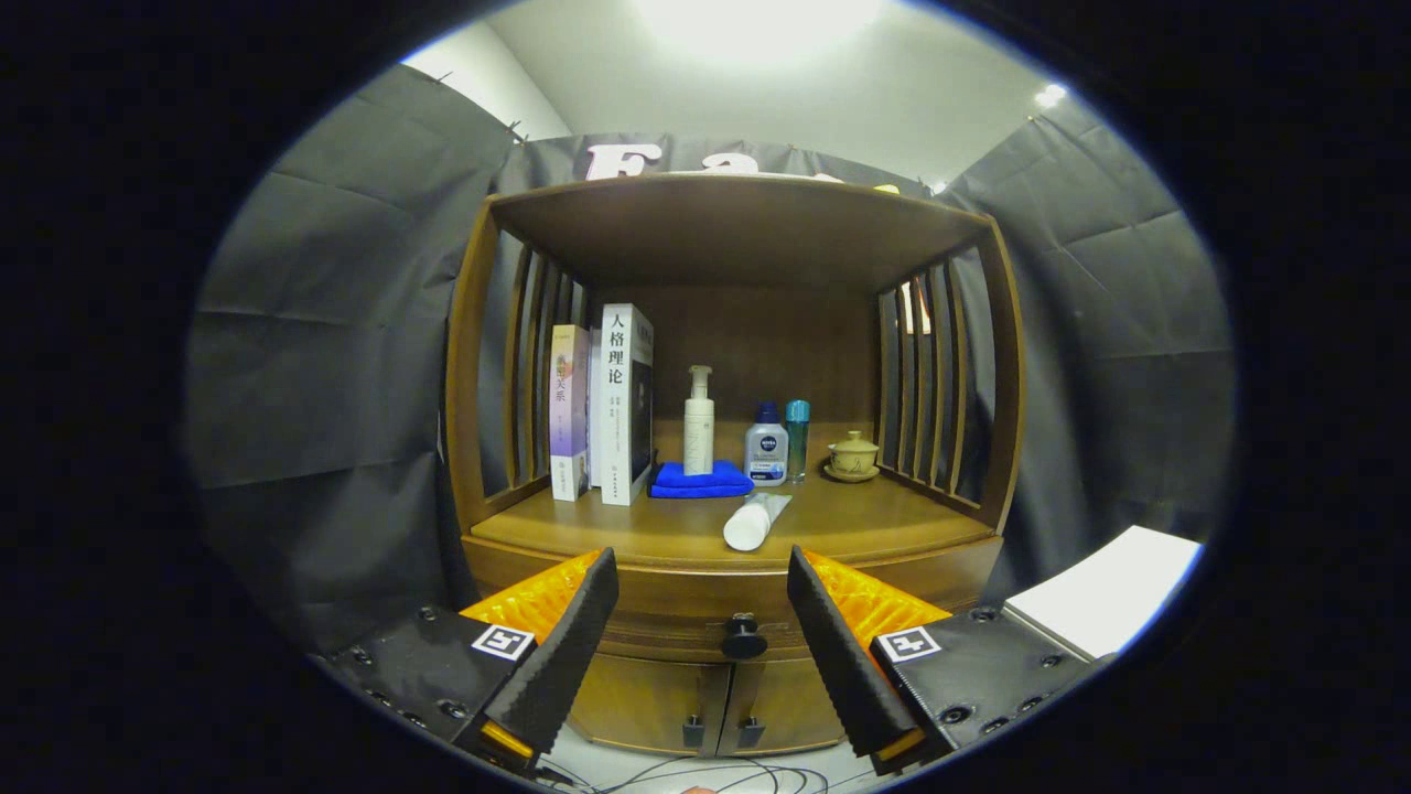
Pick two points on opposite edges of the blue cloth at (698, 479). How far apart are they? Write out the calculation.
True size ≈ 12.3 cm
Endpoints: (654, 481), (748, 477)
Apparent size = √((748 − 654)² + (481 − 477)²) = 94 px
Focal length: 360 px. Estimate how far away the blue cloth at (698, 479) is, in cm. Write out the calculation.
Distance = focal length × true size ÷ apparent size = 360 × 12.3 ÷ 94 = 47.1 cm
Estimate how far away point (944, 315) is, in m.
0.406
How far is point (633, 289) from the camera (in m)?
0.602
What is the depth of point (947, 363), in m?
0.412
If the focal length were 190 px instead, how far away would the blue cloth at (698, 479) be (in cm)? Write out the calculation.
Distance = focal length × true size ÷ apparent size = 190 × 12.3 ÷ 94 = 24.9 cm
